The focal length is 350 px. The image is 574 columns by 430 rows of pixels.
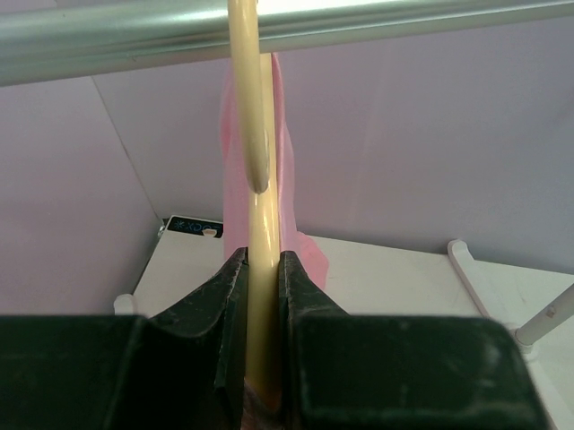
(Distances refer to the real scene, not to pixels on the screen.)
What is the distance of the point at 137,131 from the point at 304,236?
33.9cm

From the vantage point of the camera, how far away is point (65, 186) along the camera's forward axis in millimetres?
457

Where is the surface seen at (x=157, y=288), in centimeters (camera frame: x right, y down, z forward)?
(-21.3, 12.1, 60.9)

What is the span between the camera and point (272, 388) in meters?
0.10

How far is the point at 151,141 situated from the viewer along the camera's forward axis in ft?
1.85

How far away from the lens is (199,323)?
0.243 ft

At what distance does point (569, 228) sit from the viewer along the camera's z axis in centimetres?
54.7

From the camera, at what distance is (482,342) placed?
0.109ft

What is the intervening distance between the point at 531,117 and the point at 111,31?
0.48 meters

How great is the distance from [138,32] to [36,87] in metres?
0.37

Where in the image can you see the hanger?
(254, 134)

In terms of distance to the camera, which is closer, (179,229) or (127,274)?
(127,274)

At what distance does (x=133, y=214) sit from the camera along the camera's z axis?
0.63 meters

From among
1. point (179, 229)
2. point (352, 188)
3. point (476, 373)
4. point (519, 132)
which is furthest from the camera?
point (179, 229)

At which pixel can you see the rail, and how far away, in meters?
(377, 22), 0.124 meters

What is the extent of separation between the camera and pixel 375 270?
0.62 meters

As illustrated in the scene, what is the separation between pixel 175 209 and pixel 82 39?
1.953 feet

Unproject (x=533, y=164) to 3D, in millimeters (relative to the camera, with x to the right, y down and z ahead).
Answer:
(345, -74, 474)

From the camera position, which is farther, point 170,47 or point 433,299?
point 433,299
